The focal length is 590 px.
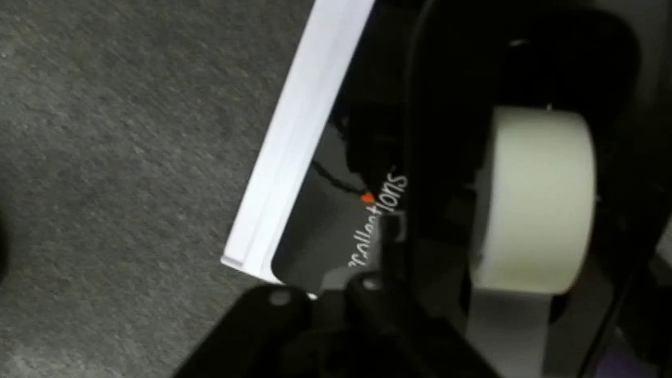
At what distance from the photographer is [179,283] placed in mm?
247

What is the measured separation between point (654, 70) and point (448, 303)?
77 mm

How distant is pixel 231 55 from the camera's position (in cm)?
21.3

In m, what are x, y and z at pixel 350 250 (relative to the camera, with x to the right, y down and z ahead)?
(0.006, 0.022, 0.215)

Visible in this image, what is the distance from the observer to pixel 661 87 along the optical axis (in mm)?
121

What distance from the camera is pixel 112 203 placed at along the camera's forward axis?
9.43 inches

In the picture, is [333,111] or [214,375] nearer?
[214,375]

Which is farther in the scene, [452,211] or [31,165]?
[31,165]

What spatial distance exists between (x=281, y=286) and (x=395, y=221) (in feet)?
0.15

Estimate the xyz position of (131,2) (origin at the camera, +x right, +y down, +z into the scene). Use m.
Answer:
(-0.070, -0.064, 0.212)

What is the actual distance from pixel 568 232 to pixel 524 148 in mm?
21

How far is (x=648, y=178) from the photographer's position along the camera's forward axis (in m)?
0.13

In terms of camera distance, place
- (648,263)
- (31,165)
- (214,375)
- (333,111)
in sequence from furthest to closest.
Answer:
(31,165) > (333,111) > (648,263) > (214,375)

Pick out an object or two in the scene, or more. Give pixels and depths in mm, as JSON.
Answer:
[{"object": "whitish tape roll", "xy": [534, 202], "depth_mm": 128}, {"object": "tape dispenser", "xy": [623, 138], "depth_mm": 128}, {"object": "translucent strip", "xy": [506, 331], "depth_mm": 151}]

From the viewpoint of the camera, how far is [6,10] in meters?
0.22

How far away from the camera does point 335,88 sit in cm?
19.7

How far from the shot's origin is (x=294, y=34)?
20.6 cm

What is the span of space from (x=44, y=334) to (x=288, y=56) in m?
0.16
